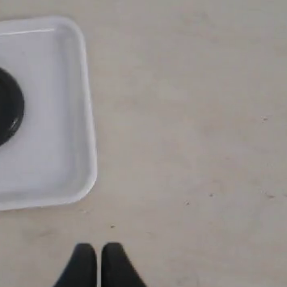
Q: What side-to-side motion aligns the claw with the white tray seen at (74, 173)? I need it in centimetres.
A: 2.4 cm left.
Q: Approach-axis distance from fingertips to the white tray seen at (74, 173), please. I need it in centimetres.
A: 23.4 cm.
